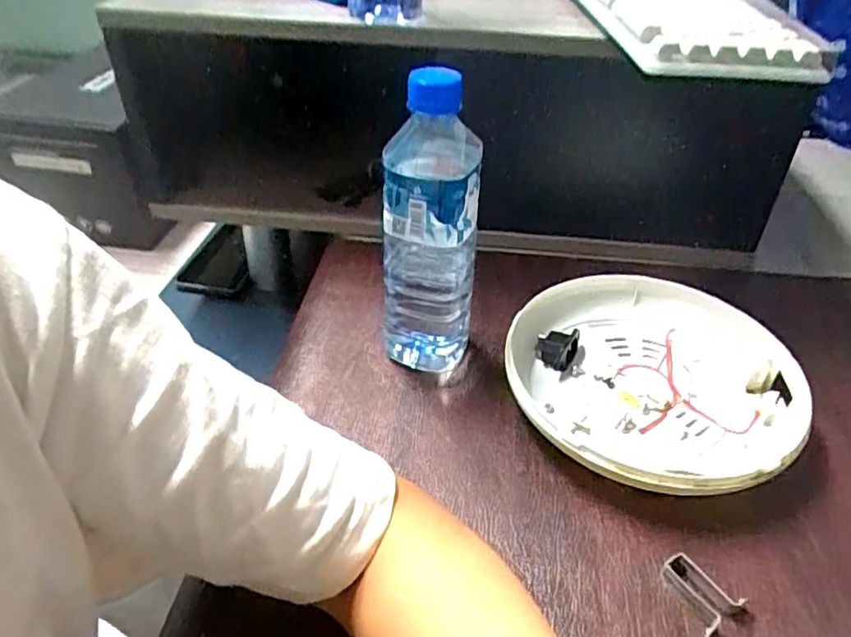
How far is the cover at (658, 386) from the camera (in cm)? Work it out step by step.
Edge pixels: (505, 339), (809, 430)
Real size: about 23.1 cm
Size in pixels = sqrt((809 - 505)^2 + (430 - 339)^2) = 317 px
Focal length: about 630 px
Depth = focal length * real size / size in pixels = 630 * 23.1 / 317 = 45.9 cm
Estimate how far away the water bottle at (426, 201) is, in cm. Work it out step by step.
Edge pixels: (431, 65), (431, 372)
Real size: about 21.3 cm
Size in pixels = 372 - 65 = 307 px
Depth = focal length * real size / size in pixels = 630 * 21.3 / 307 = 43.7 cm
